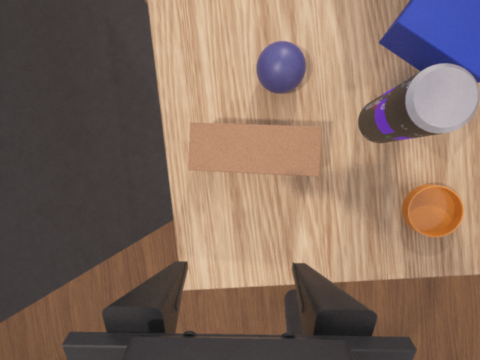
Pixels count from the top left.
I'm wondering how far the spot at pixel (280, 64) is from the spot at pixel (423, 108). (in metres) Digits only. 0.146
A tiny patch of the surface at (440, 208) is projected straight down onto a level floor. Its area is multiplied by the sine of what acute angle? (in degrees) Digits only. 90
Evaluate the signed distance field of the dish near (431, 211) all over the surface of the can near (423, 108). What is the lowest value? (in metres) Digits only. 0.065
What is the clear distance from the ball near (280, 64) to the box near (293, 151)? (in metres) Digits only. 0.042
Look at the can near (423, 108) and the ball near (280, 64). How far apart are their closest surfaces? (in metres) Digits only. 0.079
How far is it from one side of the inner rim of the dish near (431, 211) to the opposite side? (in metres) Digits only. 0.057
